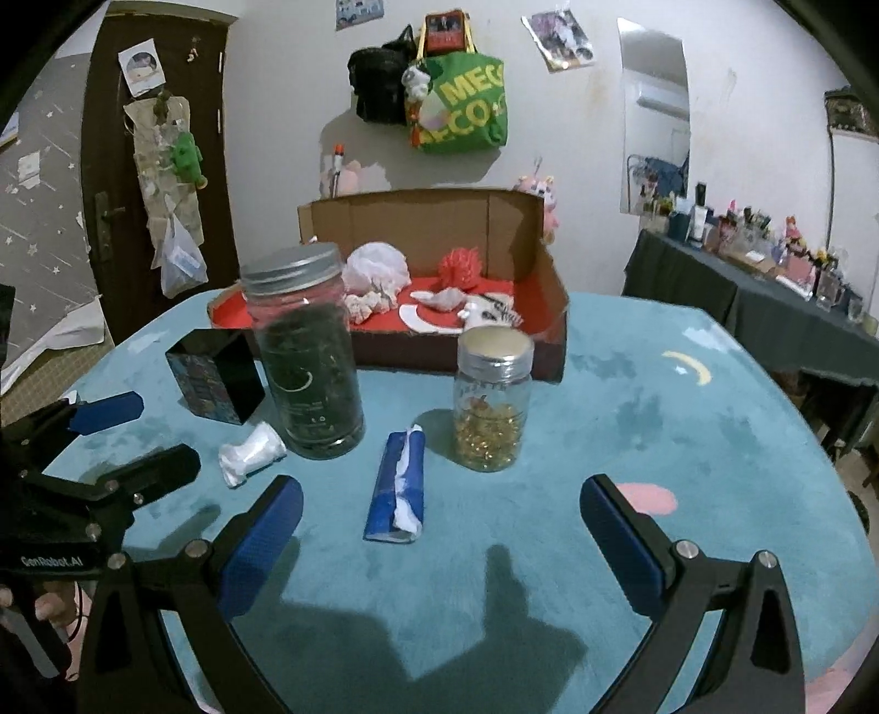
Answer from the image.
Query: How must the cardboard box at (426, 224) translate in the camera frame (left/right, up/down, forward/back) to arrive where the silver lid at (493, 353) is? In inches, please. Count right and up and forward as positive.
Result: 1.8, -8.5, -11.5
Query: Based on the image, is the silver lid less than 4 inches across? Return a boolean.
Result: True
